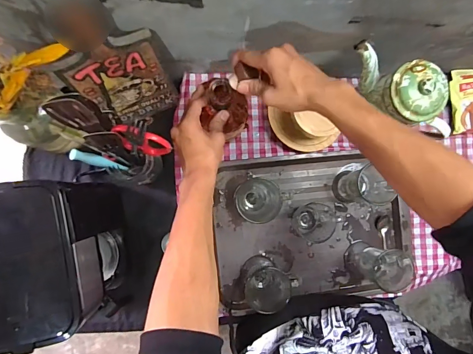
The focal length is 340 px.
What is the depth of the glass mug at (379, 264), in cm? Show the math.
Opposite edges: (350, 244), (412, 282)
Real span ≈ 14.5 cm
Span in pixels = √((412 − 350)² + (282 − 244)²) = 73 px
Distance from the camera = focal length × real span ÷ span in pixels = 340 × 14.5 ÷ 73 = 67.5 cm
